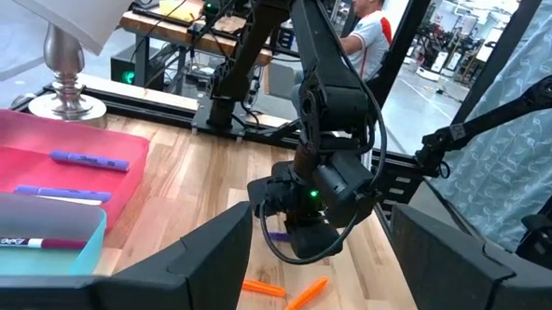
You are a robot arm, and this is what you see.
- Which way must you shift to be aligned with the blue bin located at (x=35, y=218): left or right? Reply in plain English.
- Looks like left.
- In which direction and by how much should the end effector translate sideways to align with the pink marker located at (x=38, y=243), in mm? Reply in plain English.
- 336 mm to the left.
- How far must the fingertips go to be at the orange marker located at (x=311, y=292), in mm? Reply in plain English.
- Roughly 359 mm.
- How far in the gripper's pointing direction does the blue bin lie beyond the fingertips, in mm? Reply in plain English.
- Approximately 227 mm.
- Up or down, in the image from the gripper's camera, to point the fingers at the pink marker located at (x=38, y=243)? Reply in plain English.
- Go down to aim at the pink marker located at (x=38, y=243).
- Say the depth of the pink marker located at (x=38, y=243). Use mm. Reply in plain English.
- About 371 mm.
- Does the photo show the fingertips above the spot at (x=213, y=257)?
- Yes.
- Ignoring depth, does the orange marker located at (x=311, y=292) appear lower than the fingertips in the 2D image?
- Yes.
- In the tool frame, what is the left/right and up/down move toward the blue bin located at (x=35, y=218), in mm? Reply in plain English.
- The in-plane displacement from the gripper axis to the blue bin located at (x=35, y=218) amounts to 337 mm to the left and 131 mm down.
